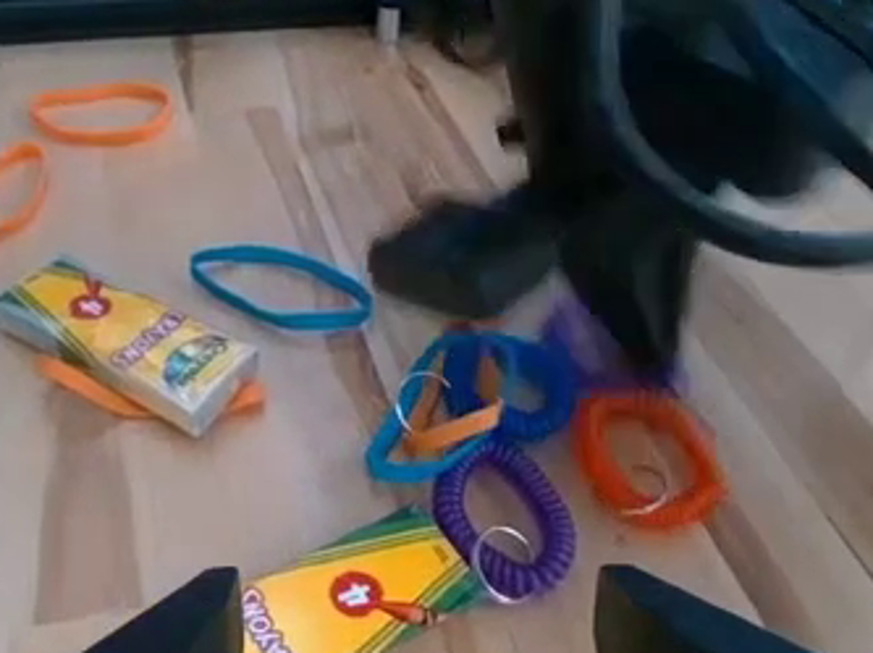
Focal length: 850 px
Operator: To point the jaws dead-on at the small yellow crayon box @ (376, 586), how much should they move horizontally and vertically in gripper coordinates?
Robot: The in-plane displacement from the gripper axis to the small yellow crayon box @ (376, 586) amounts to 1 cm left and 7 cm down.
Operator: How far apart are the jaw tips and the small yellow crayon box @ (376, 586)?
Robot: The small yellow crayon box @ (376, 586) is located 14 cm from the end effector's fingertips.
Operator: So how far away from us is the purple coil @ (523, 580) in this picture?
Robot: The photo places the purple coil @ (523, 580) at a depth of 25 cm.
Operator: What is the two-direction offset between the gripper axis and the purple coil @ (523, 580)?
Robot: Aligning the claw with the purple coil @ (523, 580) in the gripper's own frame takes 4 cm right and 7 cm down.
